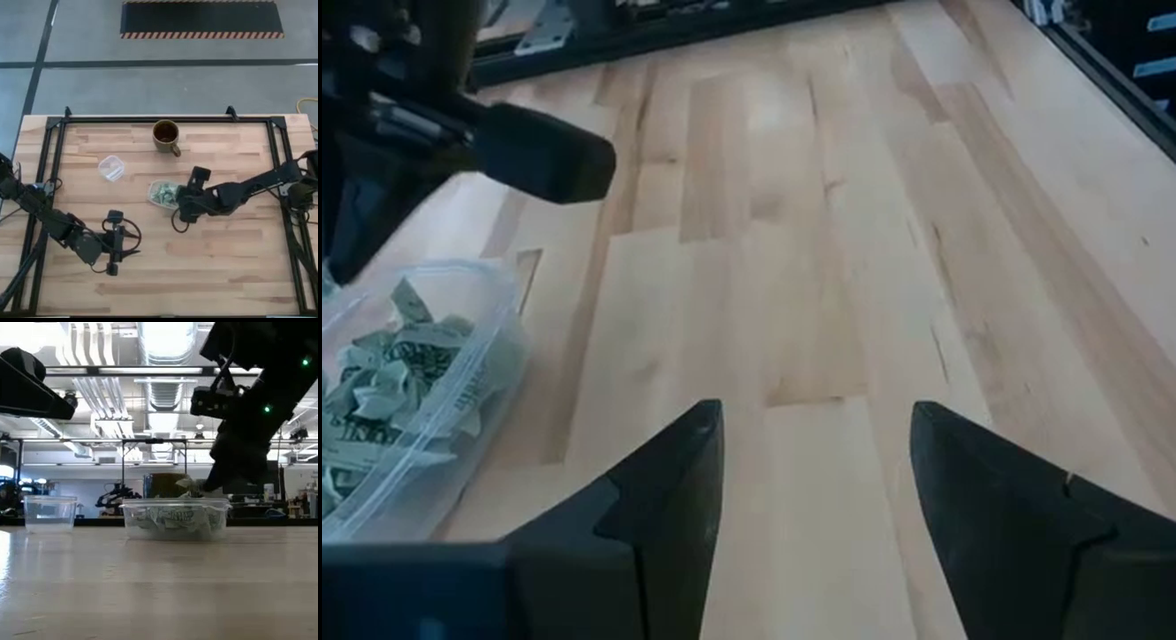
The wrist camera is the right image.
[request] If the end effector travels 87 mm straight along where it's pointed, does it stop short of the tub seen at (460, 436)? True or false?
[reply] true
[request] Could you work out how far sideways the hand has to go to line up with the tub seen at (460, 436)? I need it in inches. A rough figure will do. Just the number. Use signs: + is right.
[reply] -5
